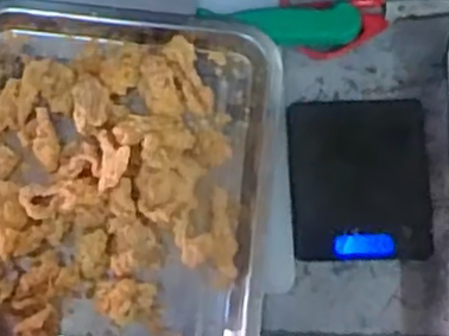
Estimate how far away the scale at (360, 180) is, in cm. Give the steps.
Opposite edges: (360, 100), (360, 260)
True span: about 12.5 cm
Span in the image = 260 - 100 = 160 px
Focal length: about 770 px
Distance from the camera = focal length * true span / span in the image = 770 * 12.5 / 160 = 60.2 cm
